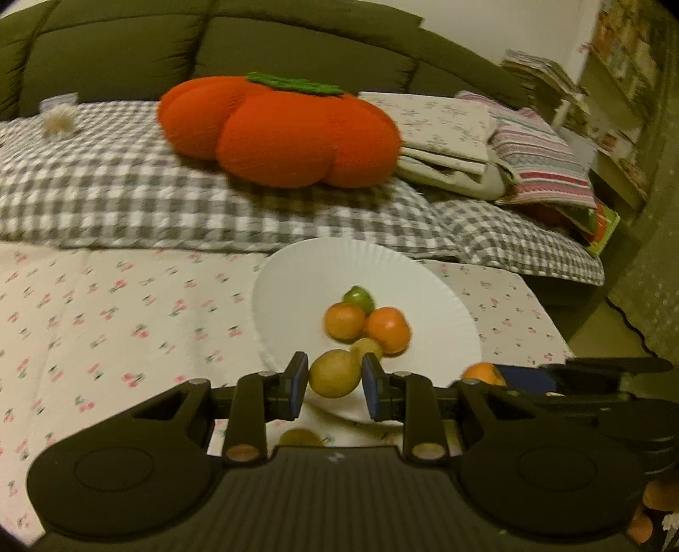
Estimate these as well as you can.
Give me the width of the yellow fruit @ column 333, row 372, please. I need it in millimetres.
25
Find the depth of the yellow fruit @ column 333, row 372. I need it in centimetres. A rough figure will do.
15
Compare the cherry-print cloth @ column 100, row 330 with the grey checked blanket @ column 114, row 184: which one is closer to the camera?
cherry-print cloth
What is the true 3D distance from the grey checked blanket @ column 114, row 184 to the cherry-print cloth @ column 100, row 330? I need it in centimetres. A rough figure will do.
17
